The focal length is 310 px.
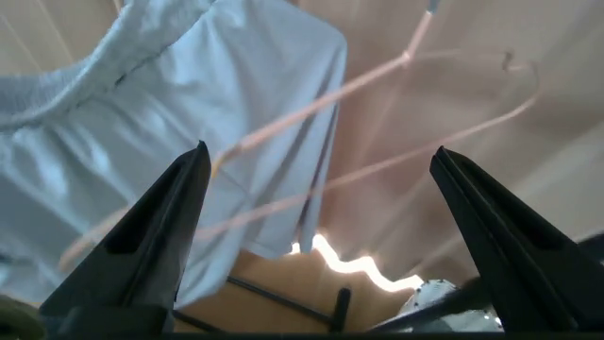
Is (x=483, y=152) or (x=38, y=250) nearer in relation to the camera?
(x=38, y=250)

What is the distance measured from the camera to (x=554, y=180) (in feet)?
1.849

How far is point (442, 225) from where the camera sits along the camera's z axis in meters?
0.780

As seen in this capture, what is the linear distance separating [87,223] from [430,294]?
0.656 m

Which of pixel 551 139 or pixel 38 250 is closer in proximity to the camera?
pixel 38 250

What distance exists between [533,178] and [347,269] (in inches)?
26.06

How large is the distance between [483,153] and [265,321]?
2.580ft

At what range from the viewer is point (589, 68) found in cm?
38.9

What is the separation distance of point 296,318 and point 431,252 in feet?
1.530

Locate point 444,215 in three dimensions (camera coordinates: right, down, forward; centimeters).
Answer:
(35.6, 11.5, 75.1)

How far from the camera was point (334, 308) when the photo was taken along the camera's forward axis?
1.015 m

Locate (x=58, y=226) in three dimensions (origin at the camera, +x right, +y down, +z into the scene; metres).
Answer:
(-0.256, 0.062, 0.330)

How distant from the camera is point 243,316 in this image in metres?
0.966

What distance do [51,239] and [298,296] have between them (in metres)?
0.808

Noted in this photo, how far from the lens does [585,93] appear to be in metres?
0.418

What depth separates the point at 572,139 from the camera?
48.3 cm

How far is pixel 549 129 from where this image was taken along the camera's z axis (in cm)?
47.8

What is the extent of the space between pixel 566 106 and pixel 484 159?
0.152 metres

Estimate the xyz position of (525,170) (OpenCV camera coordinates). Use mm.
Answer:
(417, 3, 561)

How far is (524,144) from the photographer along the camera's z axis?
20.28 inches
